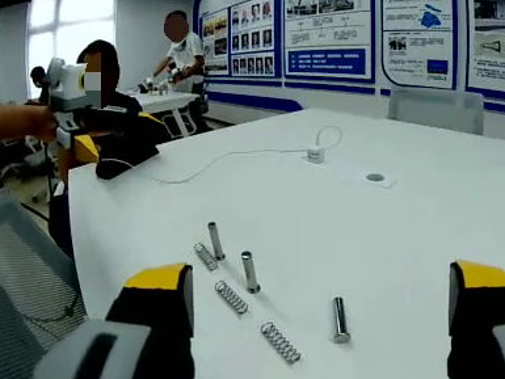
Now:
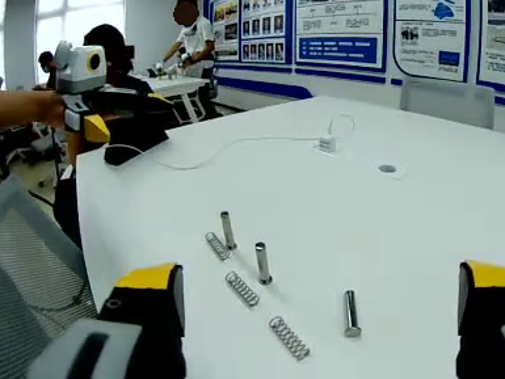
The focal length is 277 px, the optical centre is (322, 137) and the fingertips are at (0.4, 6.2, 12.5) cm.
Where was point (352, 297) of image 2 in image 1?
[340, 303]
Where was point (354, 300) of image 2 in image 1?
[343, 307]
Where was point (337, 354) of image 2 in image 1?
[328, 359]
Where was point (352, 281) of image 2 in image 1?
[339, 289]
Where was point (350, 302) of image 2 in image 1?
[338, 308]
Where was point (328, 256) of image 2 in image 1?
[316, 264]
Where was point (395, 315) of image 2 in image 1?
[384, 320]
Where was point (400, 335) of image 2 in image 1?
[390, 339]
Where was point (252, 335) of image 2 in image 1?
[243, 341]
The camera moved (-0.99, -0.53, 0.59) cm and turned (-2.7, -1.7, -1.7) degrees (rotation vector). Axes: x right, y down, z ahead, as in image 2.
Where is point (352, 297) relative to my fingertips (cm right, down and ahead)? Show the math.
Same point in image 1: (340, 303)
Lens distortion: too large to triangulate
Estimated depth ≈ 26.9 cm
Right of the camera ≈ 3.3 cm
Down from the camera ≈ 17.7 cm
Offset = (right, down, depth) − fingertips = (3.3, 17.7, 26.9) − (0.4, 6.2, 12.5) = (2.9, 11.5, 14.4) cm
Is that point where the fingertips would close? no
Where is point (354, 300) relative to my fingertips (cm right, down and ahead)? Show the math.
Same point in image 1: (343, 307)
Lens distortion: too large to triangulate
Estimated depth ≈ 26.4 cm
Right of the camera ≈ 3.6 cm
Down from the camera ≈ 18.0 cm
Offset = (right, down, depth) − fingertips = (3.6, 18.0, 26.4) − (0.4, 6.2, 12.5) = (3.2, 11.8, 13.9) cm
Is that point where the fingertips would close? no
